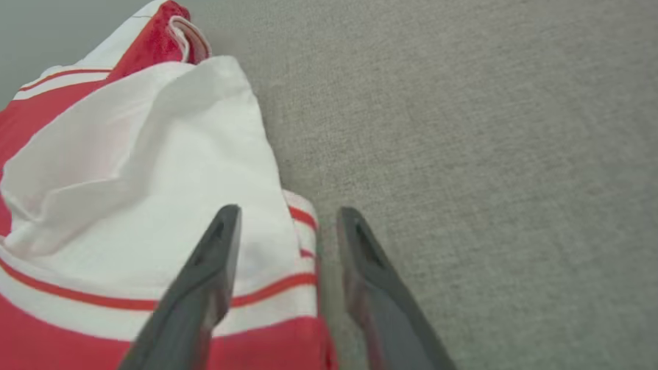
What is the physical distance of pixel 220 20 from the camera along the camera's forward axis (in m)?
0.273

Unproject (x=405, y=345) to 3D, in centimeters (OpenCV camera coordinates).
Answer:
(1.4, 2.9, 6.6)

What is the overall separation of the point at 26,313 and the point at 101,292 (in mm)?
36

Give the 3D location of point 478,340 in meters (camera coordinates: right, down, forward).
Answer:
(0.042, 0.044, 0.104)

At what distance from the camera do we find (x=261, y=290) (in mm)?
117

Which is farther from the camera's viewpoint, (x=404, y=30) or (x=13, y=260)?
(x=404, y=30)

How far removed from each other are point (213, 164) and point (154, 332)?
94 mm

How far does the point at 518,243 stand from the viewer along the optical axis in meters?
0.118

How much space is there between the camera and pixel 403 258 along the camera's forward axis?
0.121 metres

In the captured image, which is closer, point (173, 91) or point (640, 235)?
point (640, 235)

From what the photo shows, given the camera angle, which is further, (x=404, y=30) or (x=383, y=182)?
(x=404, y=30)

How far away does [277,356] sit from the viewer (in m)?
0.108

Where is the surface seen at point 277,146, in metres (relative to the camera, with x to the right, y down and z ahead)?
(-0.023, -0.018, 0.163)

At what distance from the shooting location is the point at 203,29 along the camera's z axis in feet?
0.881

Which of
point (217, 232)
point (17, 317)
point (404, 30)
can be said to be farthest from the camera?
point (404, 30)

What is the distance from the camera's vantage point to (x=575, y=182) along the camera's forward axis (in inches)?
4.96

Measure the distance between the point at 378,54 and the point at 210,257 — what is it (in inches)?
5.68

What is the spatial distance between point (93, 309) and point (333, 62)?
0.521 ft

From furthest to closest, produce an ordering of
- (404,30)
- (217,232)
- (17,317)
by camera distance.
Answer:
(404,30), (17,317), (217,232)

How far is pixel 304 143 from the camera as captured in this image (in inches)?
6.31

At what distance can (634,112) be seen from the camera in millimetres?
138

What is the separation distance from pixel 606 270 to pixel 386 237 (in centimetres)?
6.3

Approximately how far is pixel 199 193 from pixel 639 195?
153mm
